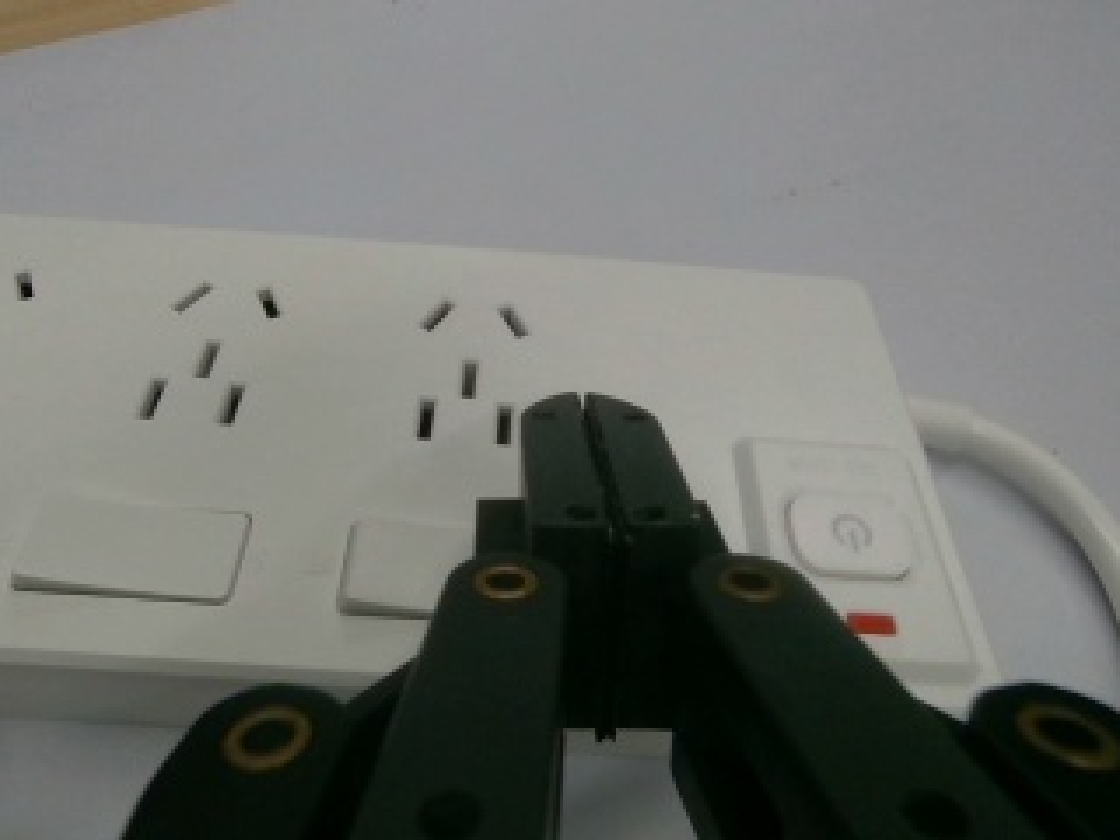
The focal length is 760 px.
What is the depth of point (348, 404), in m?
0.124
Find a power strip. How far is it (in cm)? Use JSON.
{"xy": [141, 442], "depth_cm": 11.7}
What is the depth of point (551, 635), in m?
0.064
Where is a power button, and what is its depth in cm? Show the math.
Pixel: (852, 533)
Edges: (792, 537), (908, 537)
Apparent size = 908 - 792 = 116 px
Physical size ≈ 1.8 cm
Distance = focal length * physical size / apparent size = 760 * 1.8 / 116 = 11.8 cm
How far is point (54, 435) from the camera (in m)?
0.116
